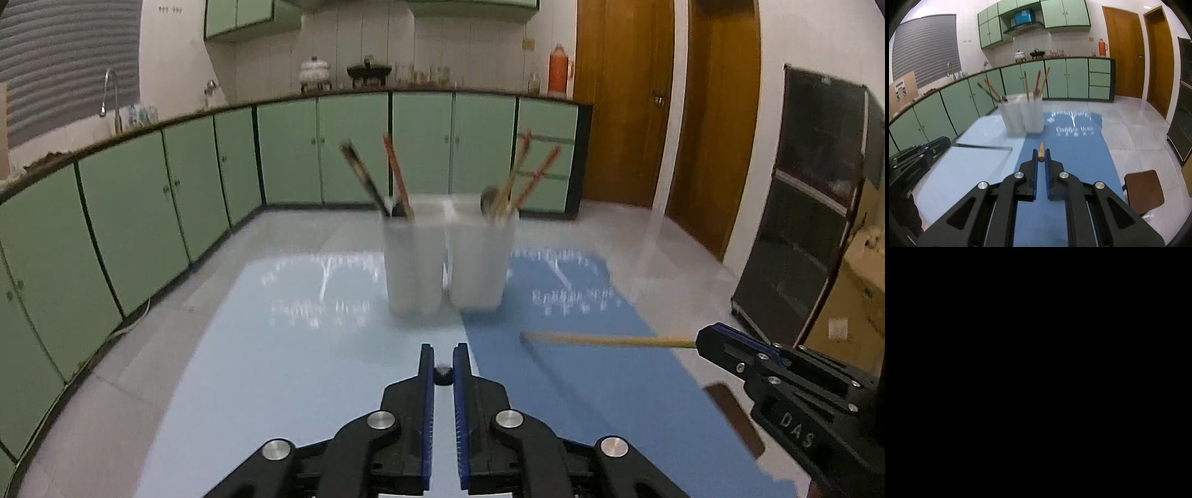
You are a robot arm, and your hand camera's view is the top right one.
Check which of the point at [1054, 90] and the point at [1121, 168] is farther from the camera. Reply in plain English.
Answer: That would be the point at [1054, 90].
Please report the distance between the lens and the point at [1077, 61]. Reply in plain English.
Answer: The camera is 1.60m from the point at [1077, 61].
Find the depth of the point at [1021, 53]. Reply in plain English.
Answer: The depth is 2.02m.
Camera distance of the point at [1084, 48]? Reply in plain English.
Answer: 1.84m.
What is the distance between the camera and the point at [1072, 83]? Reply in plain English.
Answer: I'd say 1.84m.
